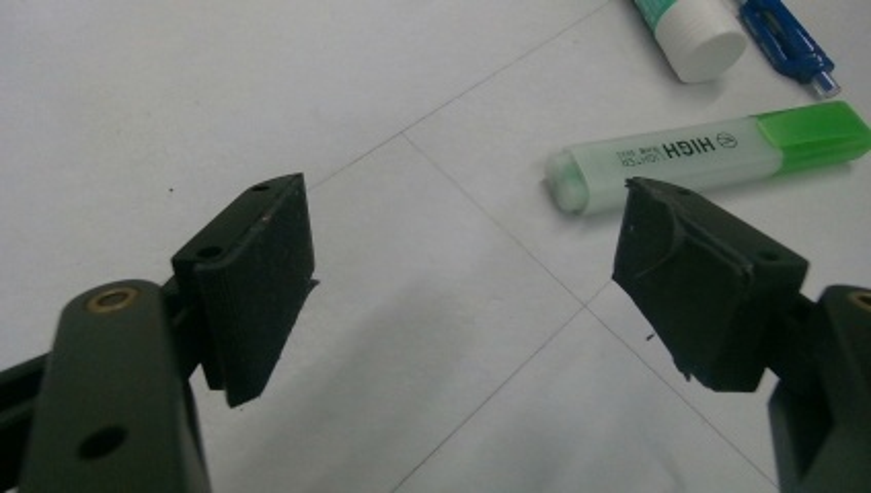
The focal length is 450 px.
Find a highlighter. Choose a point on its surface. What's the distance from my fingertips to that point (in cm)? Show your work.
Where the fingertips would meet: at (455, 227), depth ≈ 10.8 cm
Highlighter: at (705, 157), depth ≈ 15.4 cm
Forward = object depth − fingertip depth = 15.4 − 10.8 = 4.6 cm
Right of the fingertips ≈ 8.9 cm
Down from the fingertips ≈ -2.6 cm
Total distance = √(forward² + right² + down²) = √(4.6² + 8.9² + (-2.6)²) = 10.4 cm
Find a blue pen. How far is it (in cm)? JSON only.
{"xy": [793, 52], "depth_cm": 19.0}
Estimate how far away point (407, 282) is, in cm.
14.4
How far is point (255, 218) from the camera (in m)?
0.085
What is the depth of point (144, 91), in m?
0.179
